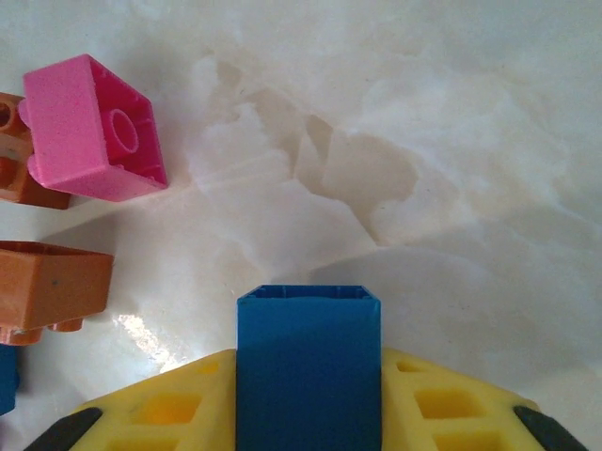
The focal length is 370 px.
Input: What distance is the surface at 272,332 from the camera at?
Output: 0.080 m
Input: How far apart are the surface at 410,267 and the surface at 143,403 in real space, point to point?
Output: 0.079 m
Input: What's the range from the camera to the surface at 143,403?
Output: 0.066 m
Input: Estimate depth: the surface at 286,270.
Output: 0.116 m
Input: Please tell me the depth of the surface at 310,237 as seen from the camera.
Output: 0.116 m
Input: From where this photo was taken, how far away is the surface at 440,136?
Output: 0.113 m
